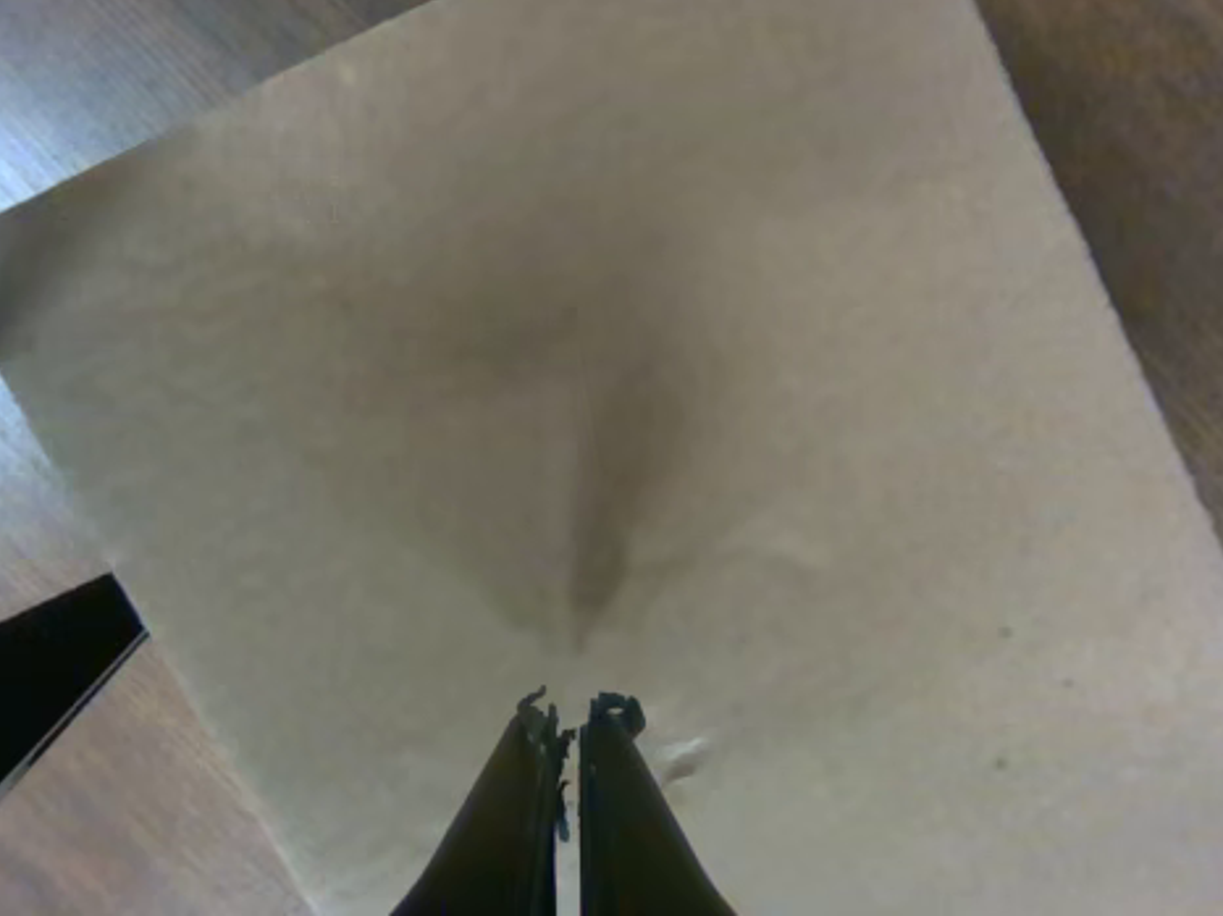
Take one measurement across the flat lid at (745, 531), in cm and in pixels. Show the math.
Physical size ≈ 13.4 cm
Opposite edges: (237, 767), (1133, 353)
Apparent size = √((1133 − 237)² + (767 − 353)²) = 987 px
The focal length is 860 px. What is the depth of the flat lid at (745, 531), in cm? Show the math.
Depth = focal length × physical size / apparent size = 860 × 13.4 / 987 = 11.7 cm
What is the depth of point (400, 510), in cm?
11.2
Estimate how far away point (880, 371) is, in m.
0.116
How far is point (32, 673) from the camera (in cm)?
12.7
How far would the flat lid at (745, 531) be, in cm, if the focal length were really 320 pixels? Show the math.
Depth = focal length × physical size / apparent size = 320 × 13.4 / 987 = 4.3 cm
